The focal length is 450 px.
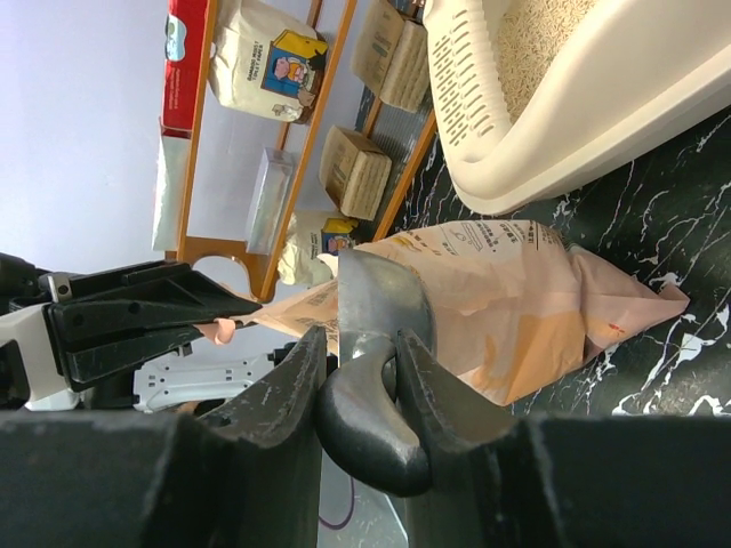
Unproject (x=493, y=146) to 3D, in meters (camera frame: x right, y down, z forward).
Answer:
(0.101, -0.107, 0.362)

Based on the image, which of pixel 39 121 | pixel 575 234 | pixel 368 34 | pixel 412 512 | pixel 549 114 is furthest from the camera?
pixel 39 121

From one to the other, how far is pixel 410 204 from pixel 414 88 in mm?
155

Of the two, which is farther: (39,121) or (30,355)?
(39,121)

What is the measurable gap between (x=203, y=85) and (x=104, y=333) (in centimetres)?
35.9

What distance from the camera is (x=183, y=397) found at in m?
0.630

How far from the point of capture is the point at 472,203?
390mm

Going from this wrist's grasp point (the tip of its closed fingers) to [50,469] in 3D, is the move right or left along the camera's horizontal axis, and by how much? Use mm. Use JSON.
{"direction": "left", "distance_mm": 21}

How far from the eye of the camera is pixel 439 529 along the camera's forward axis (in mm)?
68

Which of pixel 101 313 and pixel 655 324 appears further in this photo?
pixel 655 324

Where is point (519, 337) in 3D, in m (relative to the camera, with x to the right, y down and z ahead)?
(0.099, 0.039, 0.296)

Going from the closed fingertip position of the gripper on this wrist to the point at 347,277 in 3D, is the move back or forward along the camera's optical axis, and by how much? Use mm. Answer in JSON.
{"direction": "forward", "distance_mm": 27}

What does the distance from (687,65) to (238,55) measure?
1.414 feet

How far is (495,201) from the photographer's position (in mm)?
364

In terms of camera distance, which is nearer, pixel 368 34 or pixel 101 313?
pixel 101 313

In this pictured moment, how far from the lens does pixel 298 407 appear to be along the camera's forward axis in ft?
0.270

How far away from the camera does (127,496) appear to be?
0.100 ft

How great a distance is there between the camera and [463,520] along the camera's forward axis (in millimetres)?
57

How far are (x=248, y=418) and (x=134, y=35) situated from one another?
32.20 inches

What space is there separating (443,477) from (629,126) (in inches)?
10.73

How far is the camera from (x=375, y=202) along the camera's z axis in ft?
2.245

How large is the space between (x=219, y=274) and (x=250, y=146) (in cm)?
27.2

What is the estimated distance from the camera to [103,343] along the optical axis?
0.944ft

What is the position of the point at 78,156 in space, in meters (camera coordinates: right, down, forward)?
(-0.490, -0.205, 0.743)

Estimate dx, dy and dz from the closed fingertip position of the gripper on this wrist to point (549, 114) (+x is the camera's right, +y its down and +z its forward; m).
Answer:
(0.110, -0.118, 0.118)

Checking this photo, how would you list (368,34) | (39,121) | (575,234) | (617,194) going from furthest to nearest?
1. (39,121)
2. (368,34)
3. (575,234)
4. (617,194)

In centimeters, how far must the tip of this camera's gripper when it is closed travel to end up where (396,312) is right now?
2.5
